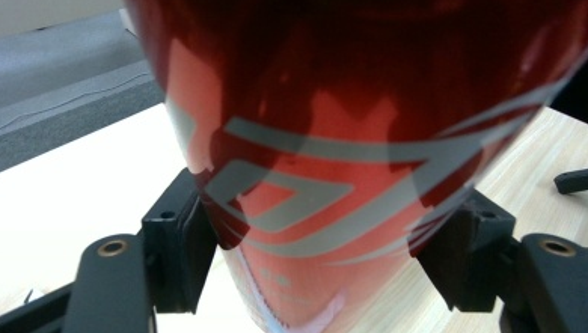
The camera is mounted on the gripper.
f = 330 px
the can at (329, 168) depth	0.046 metres
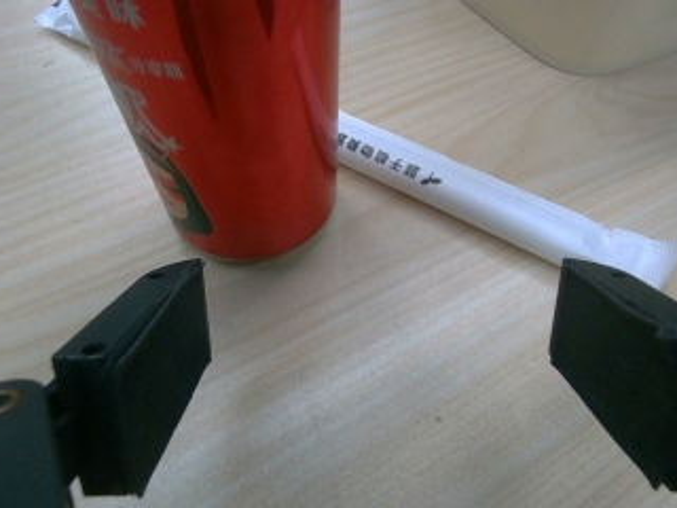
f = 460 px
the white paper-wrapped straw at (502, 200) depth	0.151 metres
